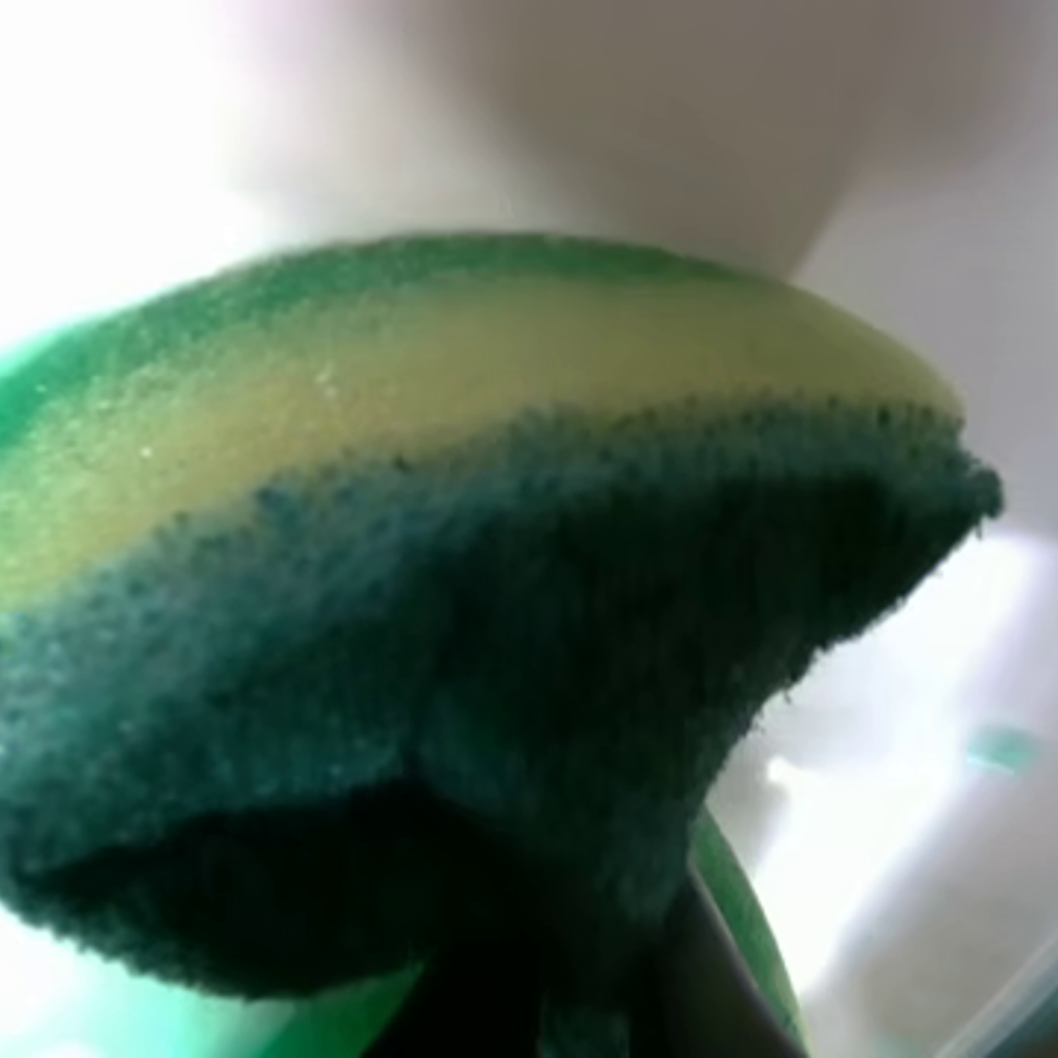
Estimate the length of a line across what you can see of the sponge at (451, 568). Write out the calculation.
Physical size ≈ 5.1 cm
Endpoints: (425, 235), (480, 915)
Size in pixels = √((480 − 425)² + (915 − 235)²) = 682 px
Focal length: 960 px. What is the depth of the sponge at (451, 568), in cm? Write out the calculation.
Distance from the camera = focal length × physical size ÷ size in pixels = 960 × 5.1 ÷ 682 = 7.2 cm
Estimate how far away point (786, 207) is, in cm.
8.0
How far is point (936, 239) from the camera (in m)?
0.088
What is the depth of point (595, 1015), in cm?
7.4
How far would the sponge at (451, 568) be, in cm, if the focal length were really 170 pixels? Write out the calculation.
Distance from the camera = focal length × physical size ÷ size in pixels = 170 × 5.1 ÷ 682 = 1.3 cm
